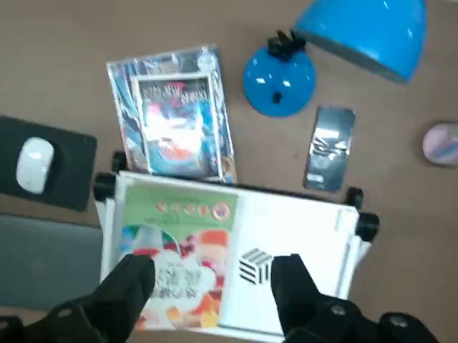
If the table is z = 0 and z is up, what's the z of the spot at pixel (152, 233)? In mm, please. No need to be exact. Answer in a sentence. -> Measured up from the table, the spot at pixel (152, 233) is at 157 mm.
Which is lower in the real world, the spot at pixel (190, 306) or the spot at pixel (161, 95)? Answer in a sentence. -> Of the spot at pixel (190, 306) and the spot at pixel (161, 95), the spot at pixel (161, 95) is lower.
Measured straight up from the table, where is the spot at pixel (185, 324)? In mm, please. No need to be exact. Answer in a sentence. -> Relative to the table, the height of the spot at pixel (185, 324) is 136 mm.
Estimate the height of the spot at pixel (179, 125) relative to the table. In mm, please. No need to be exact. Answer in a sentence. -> Measured up from the table, the spot at pixel (179, 125) is at 28 mm.
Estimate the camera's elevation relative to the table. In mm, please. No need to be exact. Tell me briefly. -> The camera is 558 mm above the table.
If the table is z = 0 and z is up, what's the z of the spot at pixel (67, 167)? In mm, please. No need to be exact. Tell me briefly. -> The spot at pixel (67, 167) is 0 mm above the table.
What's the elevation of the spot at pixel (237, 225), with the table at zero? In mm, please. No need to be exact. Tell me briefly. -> The spot at pixel (237, 225) is 115 mm above the table.
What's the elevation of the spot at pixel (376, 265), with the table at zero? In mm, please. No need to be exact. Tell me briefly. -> The spot at pixel (376, 265) is 0 mm above the table.
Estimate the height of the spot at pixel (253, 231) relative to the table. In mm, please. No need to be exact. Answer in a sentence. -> Relative to the table, the height of the spot at pixel (253, 231) is 114 mm.
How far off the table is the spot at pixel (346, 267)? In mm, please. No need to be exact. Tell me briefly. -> The spot at pixel (346, 267) is 124 mm above the table.
